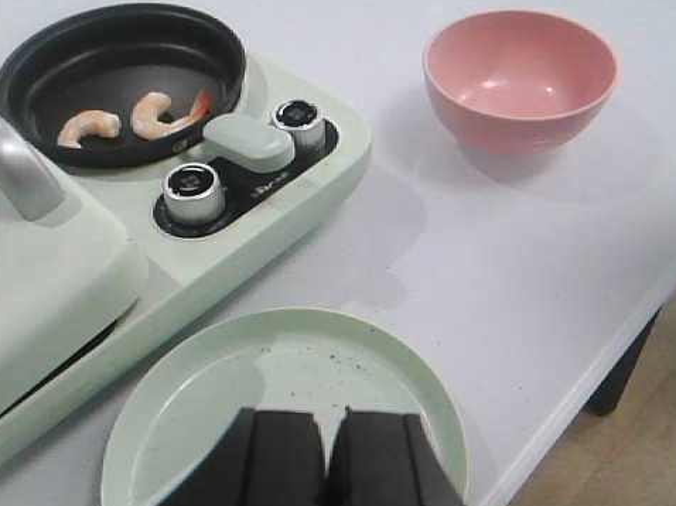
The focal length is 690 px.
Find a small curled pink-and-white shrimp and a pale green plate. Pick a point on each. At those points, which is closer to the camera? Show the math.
Small curled pink-and-white shrimp: at (101, 123), depth ≈ 45.1 cm
Pale green plate: at (318, 362), depth ≈ 40.7 cm
Compare the depths: 40.7 < 45.1
Answer: pale green plate
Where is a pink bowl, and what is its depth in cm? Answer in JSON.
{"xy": [519, 79], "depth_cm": 54.6}
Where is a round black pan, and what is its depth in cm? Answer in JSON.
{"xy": [101, 58], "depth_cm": 51.5}
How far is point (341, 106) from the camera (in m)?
0.469
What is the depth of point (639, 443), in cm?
121.5
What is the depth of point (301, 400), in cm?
39.2
